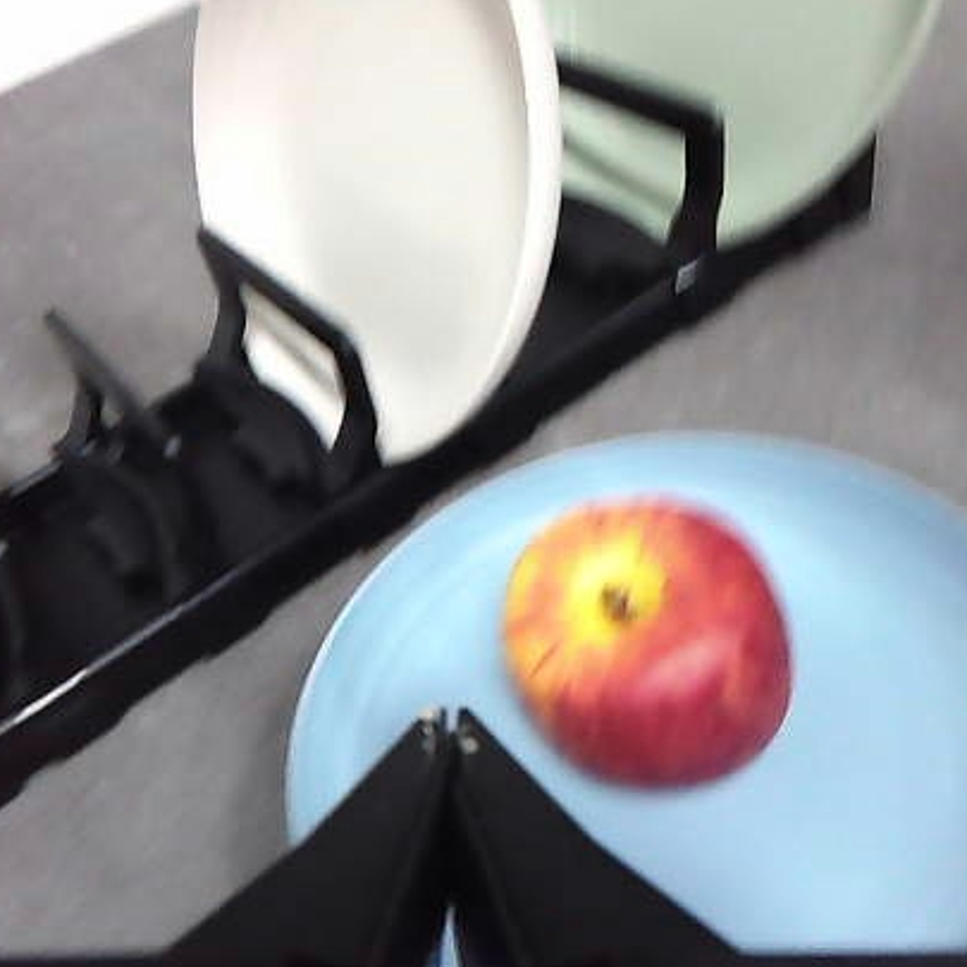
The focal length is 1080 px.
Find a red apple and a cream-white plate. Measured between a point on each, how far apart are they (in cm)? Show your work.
Red apple: pixel (650, 645), depth ≈ 24.7 cm
Cream-white plate: pixel (373, 180), depth ≈ 37.2 cm
Gap in the image plane ≈ 16.3 cm
Depth gap = 37.2 - 24.7 = 12.5 cm
Distance = √(gap in the image plane² + depth gap²) = √(16.3² + 12.5²) = 20.5 cm
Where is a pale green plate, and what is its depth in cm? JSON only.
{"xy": [741, 63], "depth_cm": 39.2}
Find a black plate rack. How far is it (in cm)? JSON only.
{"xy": [72, 600], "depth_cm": 35.5}
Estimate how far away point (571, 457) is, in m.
0.336
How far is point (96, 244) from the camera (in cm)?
55.7
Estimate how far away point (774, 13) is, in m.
0.388
